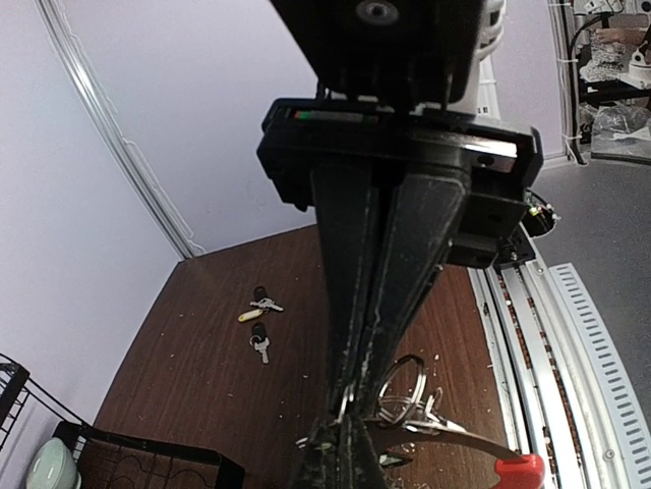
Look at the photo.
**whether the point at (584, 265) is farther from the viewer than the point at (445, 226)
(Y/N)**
Y

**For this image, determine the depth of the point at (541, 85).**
55.2 cm

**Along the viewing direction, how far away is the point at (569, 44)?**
46.9 cm

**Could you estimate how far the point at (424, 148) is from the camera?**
9.9 cm

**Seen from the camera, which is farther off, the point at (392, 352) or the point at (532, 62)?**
the point at (532, 62)

